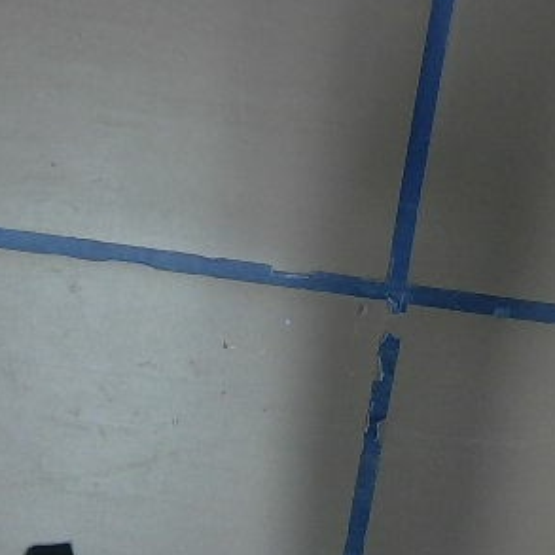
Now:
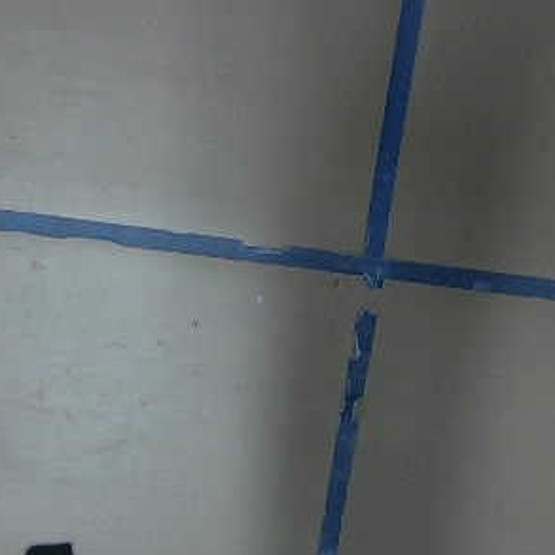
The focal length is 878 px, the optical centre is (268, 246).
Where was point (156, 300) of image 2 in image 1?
[187, 321]
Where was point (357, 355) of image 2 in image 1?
[380, 377]
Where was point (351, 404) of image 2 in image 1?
[375, 425]
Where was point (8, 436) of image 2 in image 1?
[44, 451]
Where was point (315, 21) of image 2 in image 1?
[343, 57]
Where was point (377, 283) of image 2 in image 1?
[401, 308]
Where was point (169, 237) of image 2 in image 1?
[201, 261]
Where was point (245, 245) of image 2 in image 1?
[273, 270]
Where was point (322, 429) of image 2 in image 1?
[347, 449]
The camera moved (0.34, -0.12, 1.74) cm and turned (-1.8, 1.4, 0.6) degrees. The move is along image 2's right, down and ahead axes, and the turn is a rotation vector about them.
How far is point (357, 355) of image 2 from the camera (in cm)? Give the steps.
In image 1: (380, 377)
Lens distortion: small
Without the rotation = (380, 377) rotated by (1.8, -1.4, -0.6) degrees = (359, 348)
Disparity in y = 348 - 355 = -7 px, too small to triangulate
Depth ~ 42.5 cm
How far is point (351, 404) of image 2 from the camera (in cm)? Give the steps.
In image 1: (375, 425)
Lens distortion: small
Without the rotation = (375, 425) rotated by (1.8, -1.4, -0.6) degrees = (354, 395)
Disparity in y = 395 - 404 = -9 px, too small to triangulate
Depth ~ 43.1 cm
